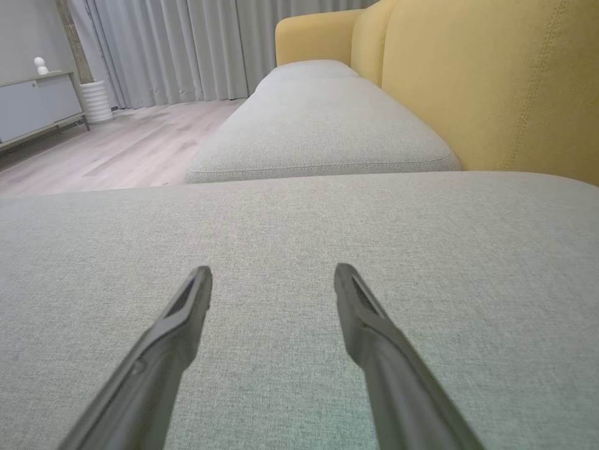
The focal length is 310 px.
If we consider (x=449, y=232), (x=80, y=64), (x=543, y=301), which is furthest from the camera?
(x=80, y=64)

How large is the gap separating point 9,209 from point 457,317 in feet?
1.845

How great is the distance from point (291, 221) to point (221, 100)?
3678mm

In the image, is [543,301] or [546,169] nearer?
[543,301]

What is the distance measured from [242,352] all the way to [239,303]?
0.131 feet

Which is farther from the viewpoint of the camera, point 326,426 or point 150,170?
point 150,170

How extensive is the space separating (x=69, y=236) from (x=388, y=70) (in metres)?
1.373

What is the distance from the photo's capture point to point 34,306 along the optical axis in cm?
21.4

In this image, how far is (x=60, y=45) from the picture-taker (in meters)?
2.761

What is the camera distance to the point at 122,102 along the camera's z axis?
359.8 centimetres

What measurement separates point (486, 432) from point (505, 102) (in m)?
0.549

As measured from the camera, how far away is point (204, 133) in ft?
7.493

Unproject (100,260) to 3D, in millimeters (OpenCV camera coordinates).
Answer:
(-181, 32, 260)

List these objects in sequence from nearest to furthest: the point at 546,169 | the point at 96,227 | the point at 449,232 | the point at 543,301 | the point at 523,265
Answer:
the point at 543,301 → the point at 523,265 → the point at 449,232 → the point at 96,227 → the point at 546,169

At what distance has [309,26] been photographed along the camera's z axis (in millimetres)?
2528

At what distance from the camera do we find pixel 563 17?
44.7 centimetres

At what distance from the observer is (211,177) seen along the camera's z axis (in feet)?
1.991

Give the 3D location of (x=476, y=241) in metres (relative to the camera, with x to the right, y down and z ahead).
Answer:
(0.149, 0.015, 0.274)

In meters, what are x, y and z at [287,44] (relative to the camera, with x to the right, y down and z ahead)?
(-0.105, -1.470, 2.607)

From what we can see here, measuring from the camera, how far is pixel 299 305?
0.211 metres

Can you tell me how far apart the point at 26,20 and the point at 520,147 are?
3610 millimetres

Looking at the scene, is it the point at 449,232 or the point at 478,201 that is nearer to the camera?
the point at 449,232

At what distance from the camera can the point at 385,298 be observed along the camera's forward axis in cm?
21.6
